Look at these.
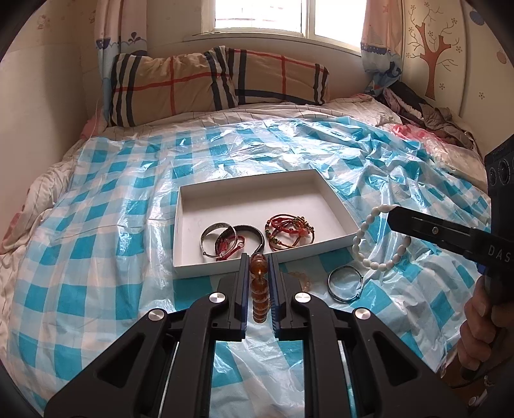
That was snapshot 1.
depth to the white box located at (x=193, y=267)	0.251 m.
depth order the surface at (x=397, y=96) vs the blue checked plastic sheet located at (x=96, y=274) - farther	The surface at (x=397, y=96).
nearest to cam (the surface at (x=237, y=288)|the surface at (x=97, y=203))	The surface at (x=237, y=288).
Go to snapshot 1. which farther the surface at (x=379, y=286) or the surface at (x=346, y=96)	The surface at (x=346, y=96).
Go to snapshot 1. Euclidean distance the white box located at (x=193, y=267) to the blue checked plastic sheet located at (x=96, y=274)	0.181 m.
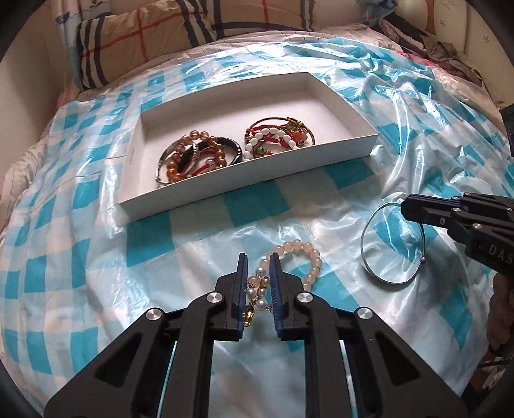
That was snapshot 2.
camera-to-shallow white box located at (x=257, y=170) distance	0.184 m.
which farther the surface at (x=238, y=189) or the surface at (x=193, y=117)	The surface at (x=193, y=117).
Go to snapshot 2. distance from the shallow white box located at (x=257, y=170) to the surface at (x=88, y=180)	0.266 m.
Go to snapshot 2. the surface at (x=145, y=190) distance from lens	0.209 m.
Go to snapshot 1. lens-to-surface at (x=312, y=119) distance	0.774 m.
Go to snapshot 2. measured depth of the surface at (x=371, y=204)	0.174 m.
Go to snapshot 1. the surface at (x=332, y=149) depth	0.576 m.
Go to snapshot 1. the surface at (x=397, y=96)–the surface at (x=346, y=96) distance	0.388 m.
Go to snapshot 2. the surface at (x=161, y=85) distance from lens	0.443 m.
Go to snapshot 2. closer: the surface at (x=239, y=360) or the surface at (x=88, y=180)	The surface at (x=239, y=360).
